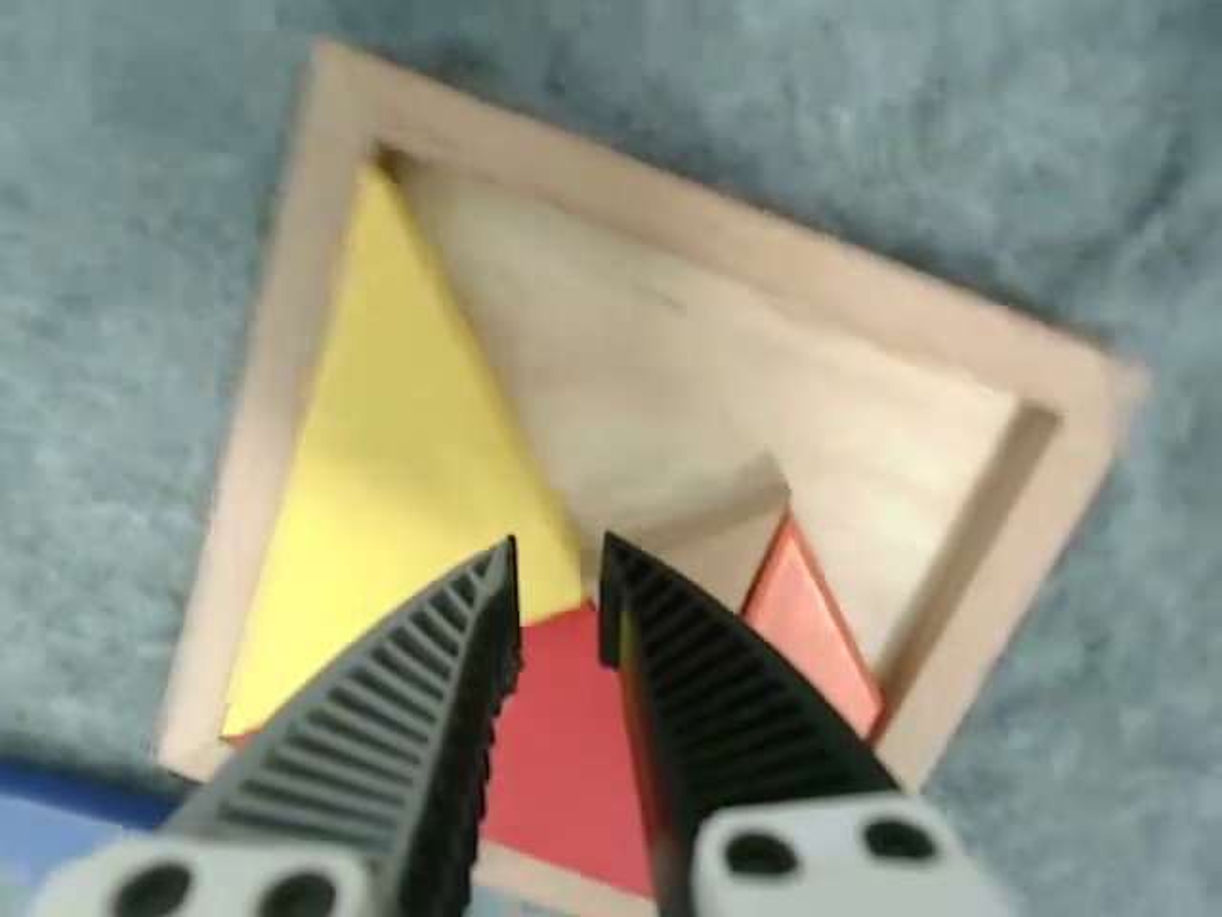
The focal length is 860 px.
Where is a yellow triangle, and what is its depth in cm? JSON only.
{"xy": [413, 472], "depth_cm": 13.3}
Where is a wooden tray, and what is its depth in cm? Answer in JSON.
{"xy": [676, 335], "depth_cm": 12.4}
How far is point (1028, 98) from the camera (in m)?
0.11
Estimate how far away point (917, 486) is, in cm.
13.0
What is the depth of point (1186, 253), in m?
0.12
